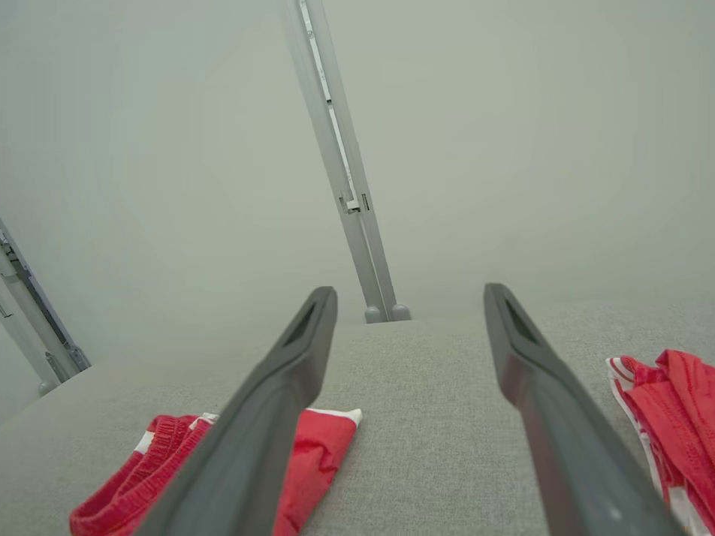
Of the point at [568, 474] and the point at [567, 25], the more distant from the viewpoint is the point at [567, 25].
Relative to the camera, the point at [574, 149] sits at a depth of 24 inches.
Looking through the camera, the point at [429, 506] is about 10 inches away.
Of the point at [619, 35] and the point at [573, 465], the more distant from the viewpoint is the point at [619, 35].
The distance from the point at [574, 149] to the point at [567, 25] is 8 inches.
